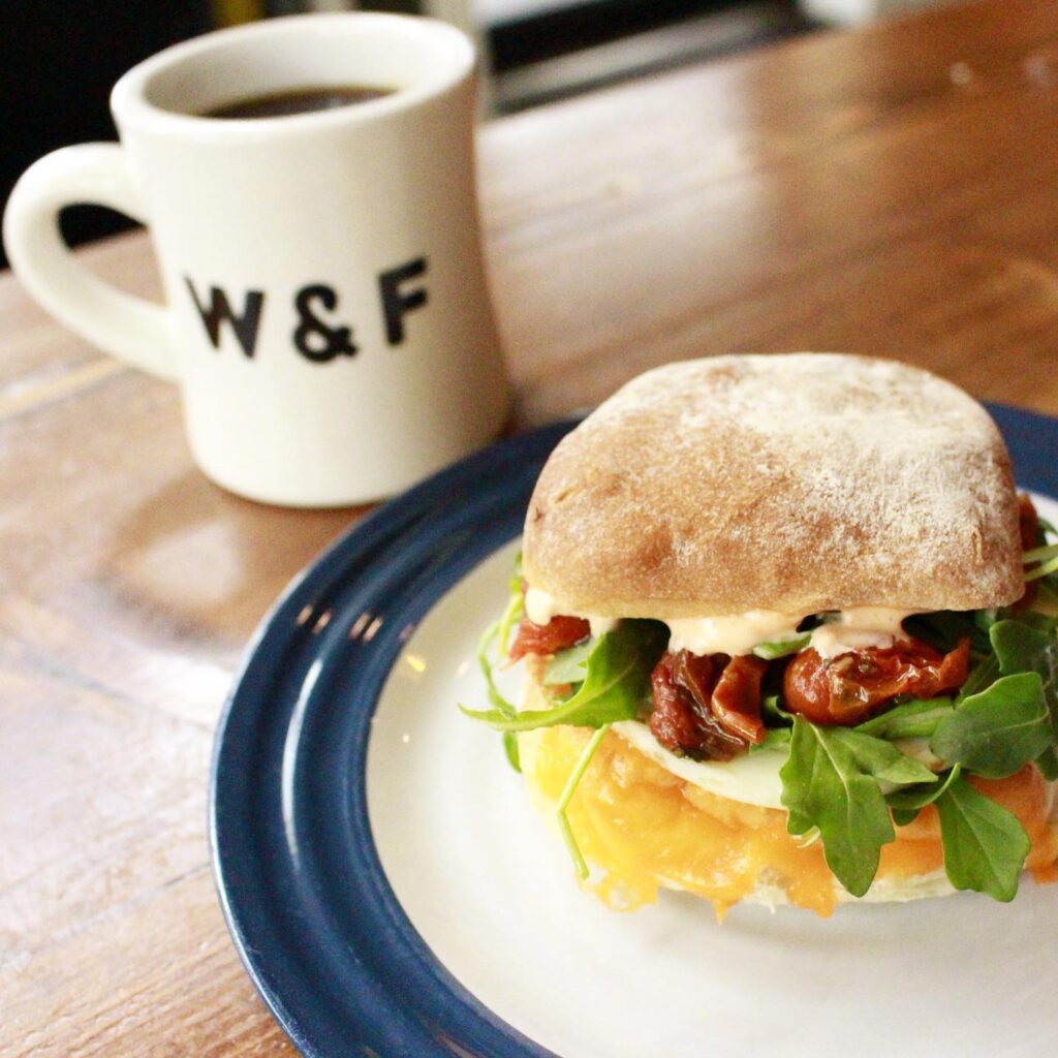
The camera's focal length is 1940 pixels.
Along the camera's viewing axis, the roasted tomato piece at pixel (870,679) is 39.3 cm out.
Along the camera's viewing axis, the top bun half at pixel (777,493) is 39.7 cm out.
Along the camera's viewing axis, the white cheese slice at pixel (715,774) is 40.2 cm out.
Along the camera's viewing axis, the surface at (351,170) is 48.1 cm out.
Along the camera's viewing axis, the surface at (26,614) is 51.0 cm out.
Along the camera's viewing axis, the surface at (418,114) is 48.2 cm out.
